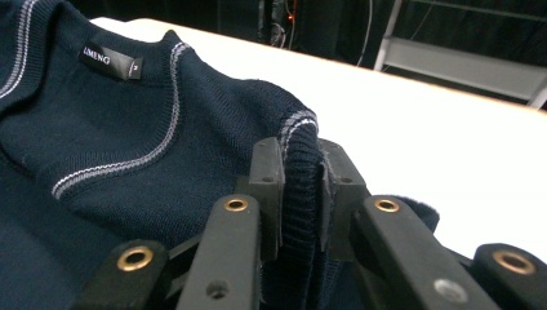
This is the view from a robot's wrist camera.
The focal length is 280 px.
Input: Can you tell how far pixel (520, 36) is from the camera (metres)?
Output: 1.31
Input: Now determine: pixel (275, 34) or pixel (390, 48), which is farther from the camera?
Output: pixel (275, 34)
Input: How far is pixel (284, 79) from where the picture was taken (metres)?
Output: 0.39
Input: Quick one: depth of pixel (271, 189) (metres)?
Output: 0.08
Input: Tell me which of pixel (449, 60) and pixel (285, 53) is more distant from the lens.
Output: pixel (449, 60)
